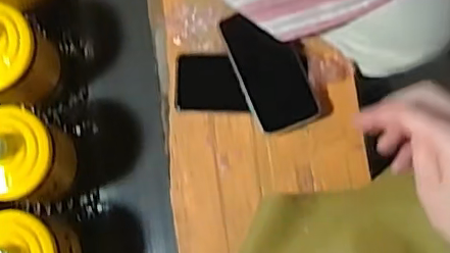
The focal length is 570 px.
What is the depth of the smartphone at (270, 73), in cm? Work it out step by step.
Edges: (236, 13), (282, 132)
Real size parallel to the image plane: about 15.2 cm
Apparent size = sqrt((282 - 236)^2 + (132 - 13)^2) = 128 px
Distance from the camera = focal length * real size / apparent size = 570 * 15.2 / 128 = 67.7 cm
